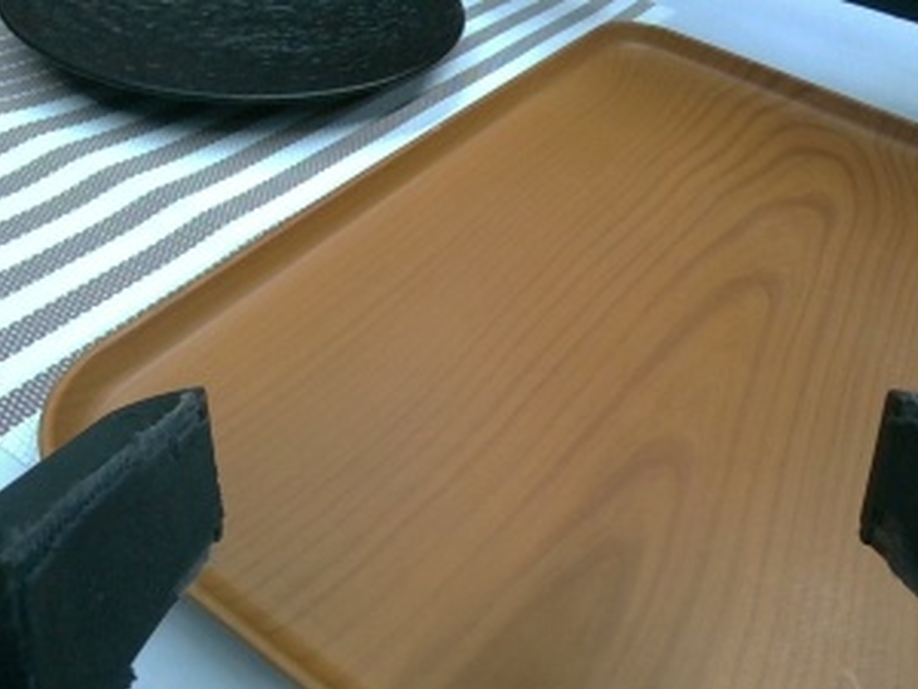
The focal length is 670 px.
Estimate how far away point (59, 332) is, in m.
0.199
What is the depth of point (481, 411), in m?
0.195
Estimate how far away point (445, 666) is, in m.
0.147
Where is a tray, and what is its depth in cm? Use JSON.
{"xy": [549, 359], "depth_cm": 21.2}
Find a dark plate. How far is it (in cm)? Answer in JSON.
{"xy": [215, 50], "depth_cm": 30.8}
